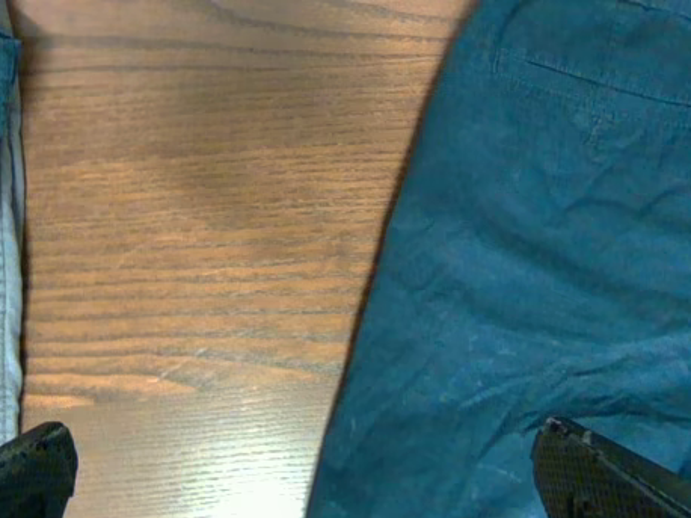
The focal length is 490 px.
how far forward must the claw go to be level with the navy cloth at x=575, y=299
7.7 inches

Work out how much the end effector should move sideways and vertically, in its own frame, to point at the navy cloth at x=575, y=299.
right by 6.6 inches, down by 3.0 inches

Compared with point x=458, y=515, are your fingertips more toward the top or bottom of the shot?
top

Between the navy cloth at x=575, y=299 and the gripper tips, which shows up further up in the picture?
the navy cloth at x=575, y=299

